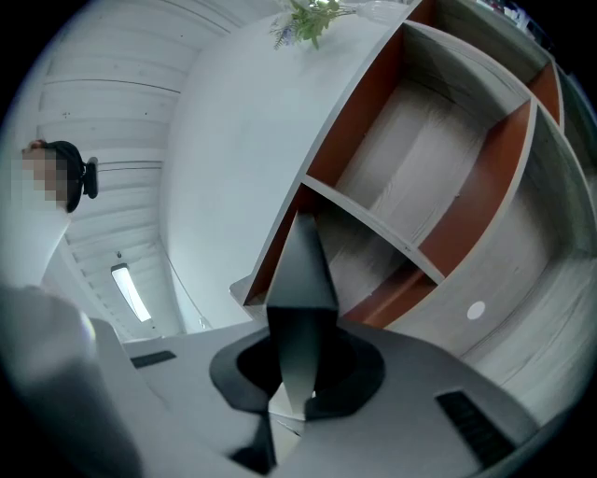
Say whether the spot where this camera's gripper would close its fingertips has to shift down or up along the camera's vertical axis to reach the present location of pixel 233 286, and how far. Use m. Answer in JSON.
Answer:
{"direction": "down", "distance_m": 0.067}

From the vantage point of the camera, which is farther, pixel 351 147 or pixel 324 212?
pixel 324 212

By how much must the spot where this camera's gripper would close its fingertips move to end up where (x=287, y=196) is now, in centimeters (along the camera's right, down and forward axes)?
(-0.9, -11.1, 7.6)

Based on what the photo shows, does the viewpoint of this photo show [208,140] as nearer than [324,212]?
No

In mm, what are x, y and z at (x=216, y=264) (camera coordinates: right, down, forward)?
(-384, 114, 591)

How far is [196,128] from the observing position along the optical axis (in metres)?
0.520

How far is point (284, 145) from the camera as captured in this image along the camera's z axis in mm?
310

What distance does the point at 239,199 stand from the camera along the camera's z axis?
1.394ft

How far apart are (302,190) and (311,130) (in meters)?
0.201

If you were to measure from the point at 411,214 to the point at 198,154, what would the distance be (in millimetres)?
847

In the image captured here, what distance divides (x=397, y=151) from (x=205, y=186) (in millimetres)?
678

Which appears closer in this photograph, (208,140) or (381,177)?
(381,177)

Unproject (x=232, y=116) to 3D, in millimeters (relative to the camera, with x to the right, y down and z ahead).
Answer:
(-241, -445, 380)

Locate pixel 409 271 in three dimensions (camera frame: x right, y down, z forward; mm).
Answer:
(182, 52, 198)

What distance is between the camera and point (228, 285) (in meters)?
0.577

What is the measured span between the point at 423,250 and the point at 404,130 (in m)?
0.224

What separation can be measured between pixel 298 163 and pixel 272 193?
0.103m

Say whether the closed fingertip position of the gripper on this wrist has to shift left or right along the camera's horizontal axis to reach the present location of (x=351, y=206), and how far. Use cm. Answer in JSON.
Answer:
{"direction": "right", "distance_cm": 6.4}

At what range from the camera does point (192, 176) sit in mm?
586

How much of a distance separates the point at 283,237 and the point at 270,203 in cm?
16.7

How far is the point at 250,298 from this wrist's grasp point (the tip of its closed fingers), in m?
0.252

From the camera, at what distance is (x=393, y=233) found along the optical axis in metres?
0.132

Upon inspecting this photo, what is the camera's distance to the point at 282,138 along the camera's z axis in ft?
1.015

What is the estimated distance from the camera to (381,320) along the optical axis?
6.79 inches

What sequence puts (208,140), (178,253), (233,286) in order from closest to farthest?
(233,286) < (208,140) < (178,253)

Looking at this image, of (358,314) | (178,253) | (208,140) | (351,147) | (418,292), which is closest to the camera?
(418,292)

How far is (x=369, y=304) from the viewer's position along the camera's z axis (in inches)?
9.61
